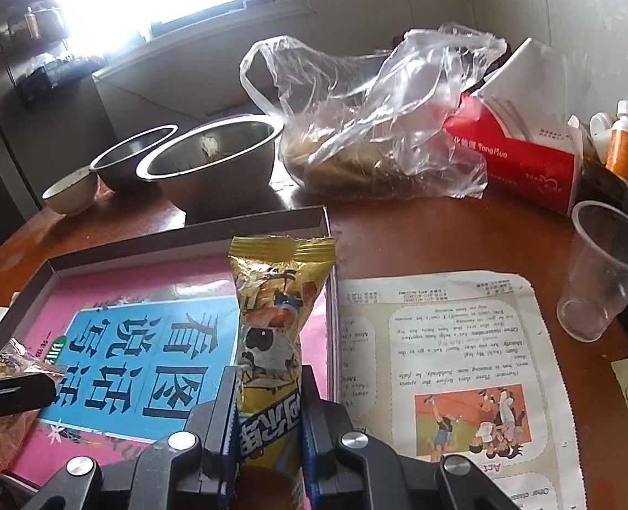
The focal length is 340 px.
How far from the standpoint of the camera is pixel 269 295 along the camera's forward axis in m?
0.11

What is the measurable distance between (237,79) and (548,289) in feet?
4.11

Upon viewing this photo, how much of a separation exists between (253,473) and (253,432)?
0.01 m

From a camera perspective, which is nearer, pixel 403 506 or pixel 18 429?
pixel 403 506

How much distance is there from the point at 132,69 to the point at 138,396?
1.37m

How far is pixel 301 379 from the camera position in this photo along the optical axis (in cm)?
10.0

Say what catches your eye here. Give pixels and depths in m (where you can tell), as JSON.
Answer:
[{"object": "long yellow-wrapped snack", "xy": [273, 333], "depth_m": 0.099}, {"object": "clear plastic cup", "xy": [603, 266]}]

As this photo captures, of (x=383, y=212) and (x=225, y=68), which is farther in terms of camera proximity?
(x=225, y=68)

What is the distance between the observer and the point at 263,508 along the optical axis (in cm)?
7.8

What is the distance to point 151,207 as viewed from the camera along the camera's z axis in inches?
16.54

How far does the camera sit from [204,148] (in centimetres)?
41.9

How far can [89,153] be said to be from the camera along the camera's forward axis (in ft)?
3.40

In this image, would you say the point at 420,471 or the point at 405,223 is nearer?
the point at 420,471

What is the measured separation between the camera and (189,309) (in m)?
0.23

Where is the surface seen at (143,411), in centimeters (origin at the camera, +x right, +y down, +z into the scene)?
(-10.0, 9.3, 16.7)

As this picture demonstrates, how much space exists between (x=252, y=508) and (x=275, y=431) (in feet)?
0.09

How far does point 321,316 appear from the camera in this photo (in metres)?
0.21

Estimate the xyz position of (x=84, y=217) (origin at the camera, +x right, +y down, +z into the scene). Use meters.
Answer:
(-0.371, -0.070, 0.456)
